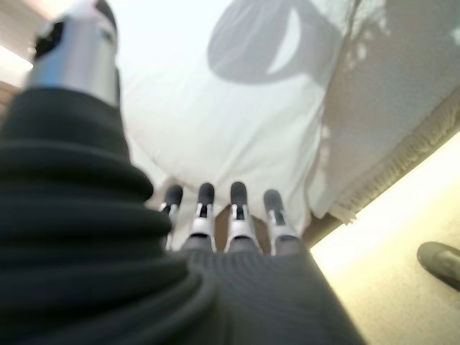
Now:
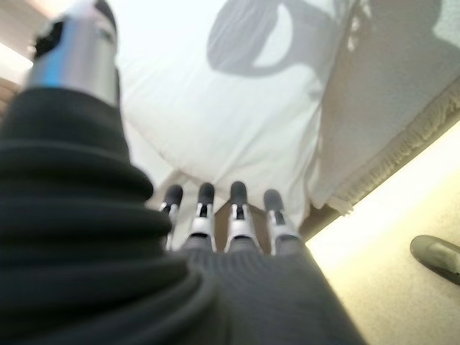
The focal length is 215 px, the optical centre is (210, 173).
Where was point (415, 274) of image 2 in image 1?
[421, 284]
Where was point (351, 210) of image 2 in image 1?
[354, 218]
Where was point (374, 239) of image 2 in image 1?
[379, 247]
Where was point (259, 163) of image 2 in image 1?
[256, 170]
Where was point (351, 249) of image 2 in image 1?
[355, 257]
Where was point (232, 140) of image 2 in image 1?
[228, 146]
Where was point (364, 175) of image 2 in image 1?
[367, 181]
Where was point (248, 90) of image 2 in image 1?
[244, 93]
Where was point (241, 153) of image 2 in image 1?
[237, 159]
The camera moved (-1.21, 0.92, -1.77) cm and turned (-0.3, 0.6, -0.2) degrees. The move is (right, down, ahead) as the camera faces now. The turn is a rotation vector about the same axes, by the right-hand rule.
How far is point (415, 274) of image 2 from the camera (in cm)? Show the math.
Same point in image 1: (421, 284)
Lens distortion: small
Without the rotation = (421, 284) rotated by (0.3, -0.6, 0.2) degrees = (416, 282)
Shift in y = 282 - 274 = 8 px, too small to triangulate
Depth by eye ≈ 45.3 cm
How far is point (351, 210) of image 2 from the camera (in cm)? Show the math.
Same point in image 1: (354, 218)
Lens distortion: small
Without the rotation = (354, 218) rotated by (0.3, -0.6, 0.2) degrees = (350, 217)
Shift in y = 217 - 210 = 7 px, too small to triangulate
Depth by eye ≈ 40.5 cm
